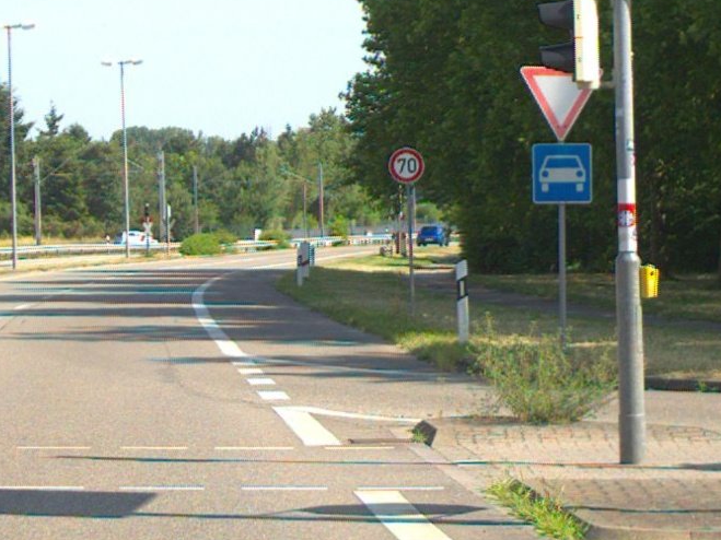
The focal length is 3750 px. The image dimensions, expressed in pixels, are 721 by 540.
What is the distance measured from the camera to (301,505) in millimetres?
20673

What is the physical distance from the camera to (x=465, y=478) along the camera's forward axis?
22.6 meters

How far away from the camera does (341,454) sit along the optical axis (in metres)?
25.4

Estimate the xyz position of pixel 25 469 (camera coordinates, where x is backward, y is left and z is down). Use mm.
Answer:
(-23372, 2090, 1239)

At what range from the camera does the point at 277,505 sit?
67.8 ft

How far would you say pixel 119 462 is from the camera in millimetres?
24152

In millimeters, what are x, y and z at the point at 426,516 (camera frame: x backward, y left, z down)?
(-19821, -345, 1290)

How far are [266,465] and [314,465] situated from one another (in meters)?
0.31

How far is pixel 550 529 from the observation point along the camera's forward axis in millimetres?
19076

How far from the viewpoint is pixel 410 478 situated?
22.9 meters

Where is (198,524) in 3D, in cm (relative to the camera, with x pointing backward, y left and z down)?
(-1937, 84, 130)

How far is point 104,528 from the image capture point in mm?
18951

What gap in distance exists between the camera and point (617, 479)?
69.9 ft
